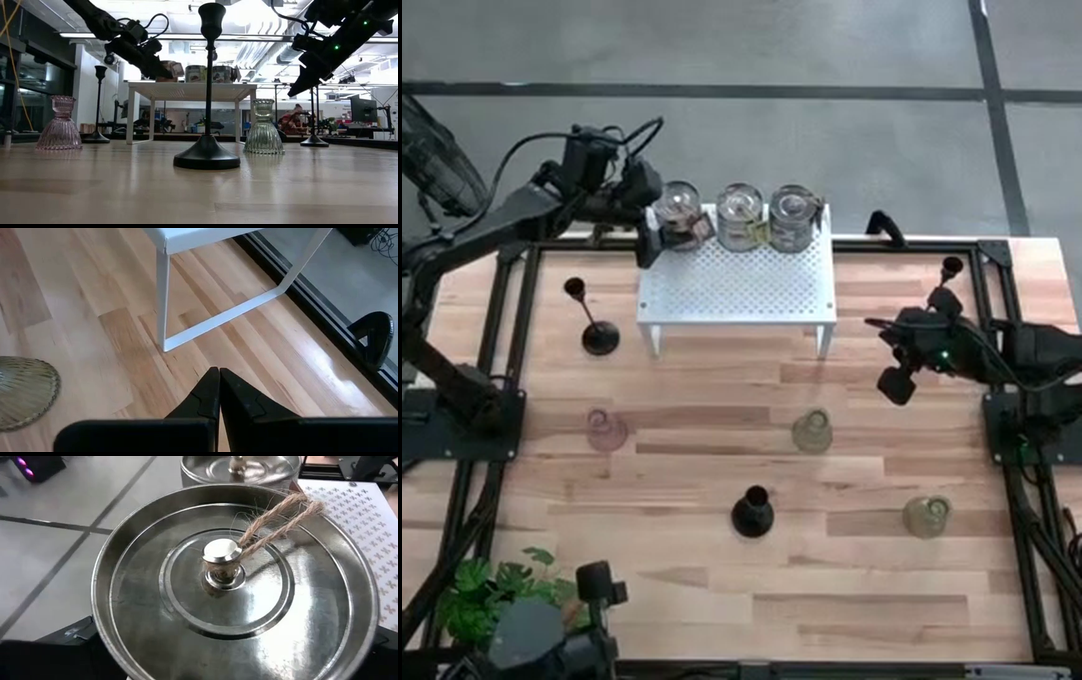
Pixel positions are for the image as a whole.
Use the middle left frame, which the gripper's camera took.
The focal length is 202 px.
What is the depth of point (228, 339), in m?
0.271
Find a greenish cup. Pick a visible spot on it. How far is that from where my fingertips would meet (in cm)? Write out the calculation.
Where the fingertips would meet: pixel (222, 375), depth ≈ 10.9 cm
Greenish cup: pixel (25, 391), depth ≈ 17.4 cm
Ahead = object depth − fingertip depth = 17.4 − 10.9 = 6.5 cm
Right of the fingertips ≈ -16.6 cm
Down from the fingertips ≈ 2.6 cm
Straight-line distance = √(ahead² + right² + down²) = √(6.5² + (-16.6)² + 2.6²) = 18.0 cm
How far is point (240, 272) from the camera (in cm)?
34.0
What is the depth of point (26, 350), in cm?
21.7
